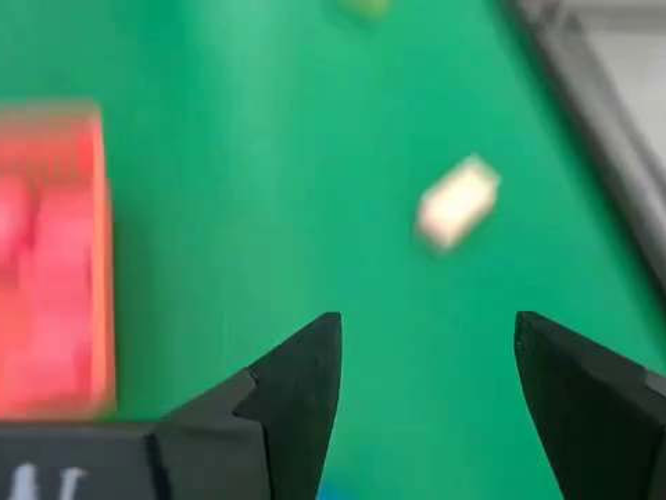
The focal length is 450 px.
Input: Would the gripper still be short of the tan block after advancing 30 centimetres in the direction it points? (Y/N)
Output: N
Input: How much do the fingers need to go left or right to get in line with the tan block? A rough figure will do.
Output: Right: 4 centimetres
